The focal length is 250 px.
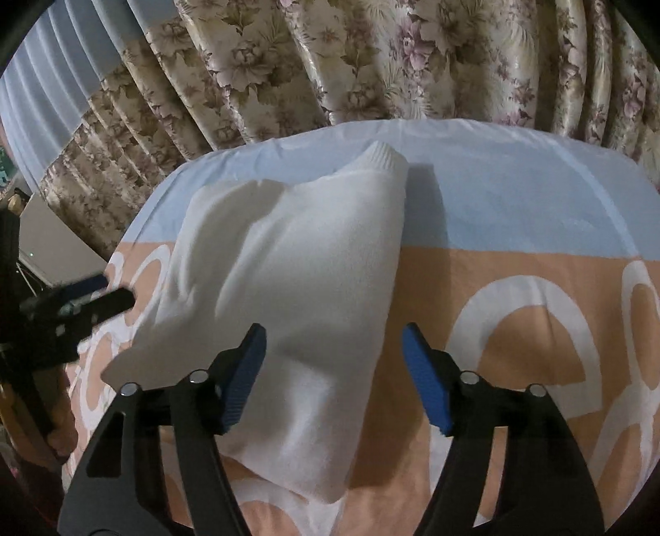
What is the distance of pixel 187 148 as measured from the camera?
0.633 metres

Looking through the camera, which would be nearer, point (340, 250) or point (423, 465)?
point (423, 465)

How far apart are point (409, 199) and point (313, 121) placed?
0.508m

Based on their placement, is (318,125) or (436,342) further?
(318,125)

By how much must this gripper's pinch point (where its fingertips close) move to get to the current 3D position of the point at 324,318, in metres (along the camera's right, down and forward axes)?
(-0.004, -0.004, 0.023)

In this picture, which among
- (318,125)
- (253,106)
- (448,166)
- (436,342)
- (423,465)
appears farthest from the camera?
(318,125)

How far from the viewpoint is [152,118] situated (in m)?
0.594

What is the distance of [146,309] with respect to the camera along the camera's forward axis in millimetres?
261

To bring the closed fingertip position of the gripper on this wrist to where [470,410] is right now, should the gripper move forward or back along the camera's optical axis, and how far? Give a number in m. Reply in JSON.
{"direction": "back", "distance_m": 0.069}

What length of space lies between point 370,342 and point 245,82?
0.605m

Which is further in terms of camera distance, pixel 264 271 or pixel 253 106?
pixel 253 106

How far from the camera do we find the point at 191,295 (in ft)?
0.638

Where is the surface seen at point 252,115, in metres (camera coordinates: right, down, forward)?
(-0.190, -0.363, 0.525)

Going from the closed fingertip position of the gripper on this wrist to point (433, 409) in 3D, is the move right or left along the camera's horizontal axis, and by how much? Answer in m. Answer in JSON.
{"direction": "right", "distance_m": 0.035}

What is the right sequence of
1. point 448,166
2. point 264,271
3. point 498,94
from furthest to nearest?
point 498,94 → point 448,166 → point 264,271

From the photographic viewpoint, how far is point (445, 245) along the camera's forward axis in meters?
0.201

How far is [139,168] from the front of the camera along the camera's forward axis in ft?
2.485

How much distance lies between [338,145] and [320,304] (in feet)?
0.863

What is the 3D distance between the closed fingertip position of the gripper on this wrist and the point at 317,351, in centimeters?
2.0

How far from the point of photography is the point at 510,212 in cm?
19.7

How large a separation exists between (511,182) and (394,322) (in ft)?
0.685

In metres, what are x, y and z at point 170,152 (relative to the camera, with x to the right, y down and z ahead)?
(-0.568, -0.397, 0.717)

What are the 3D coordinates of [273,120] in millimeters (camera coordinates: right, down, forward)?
(-145, -367, 567)

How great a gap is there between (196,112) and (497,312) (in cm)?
78.0

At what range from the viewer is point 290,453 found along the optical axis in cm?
11.0

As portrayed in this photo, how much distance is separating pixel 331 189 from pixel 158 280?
258 mm

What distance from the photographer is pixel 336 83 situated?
46.9 centimetres
